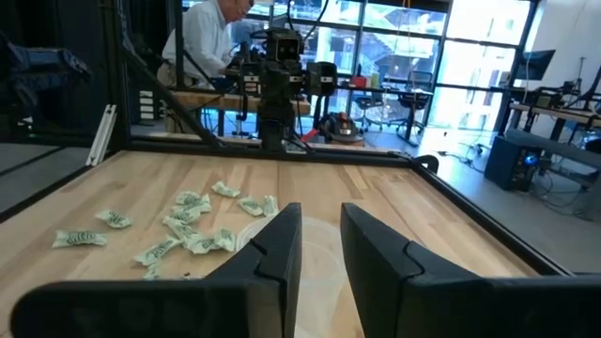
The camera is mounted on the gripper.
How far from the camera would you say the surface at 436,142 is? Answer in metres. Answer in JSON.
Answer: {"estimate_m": 4.1}
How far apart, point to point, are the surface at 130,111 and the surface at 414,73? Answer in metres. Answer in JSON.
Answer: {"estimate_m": 4.2}
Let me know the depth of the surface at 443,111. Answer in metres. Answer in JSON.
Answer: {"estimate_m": 4.4}
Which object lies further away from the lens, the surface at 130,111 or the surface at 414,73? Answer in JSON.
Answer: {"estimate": "surface at 414,73"}
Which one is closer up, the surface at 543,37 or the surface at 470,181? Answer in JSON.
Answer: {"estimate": "surface at 470,181"}
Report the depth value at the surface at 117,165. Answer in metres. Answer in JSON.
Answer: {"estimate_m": 0.6}
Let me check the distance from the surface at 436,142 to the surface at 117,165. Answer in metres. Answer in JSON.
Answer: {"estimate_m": 4.2}
